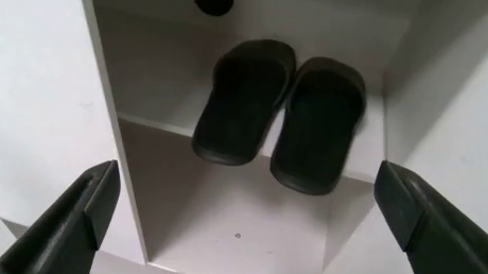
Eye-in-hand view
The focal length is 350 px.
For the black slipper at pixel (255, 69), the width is 3 in.
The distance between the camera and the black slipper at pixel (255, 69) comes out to 16 in.
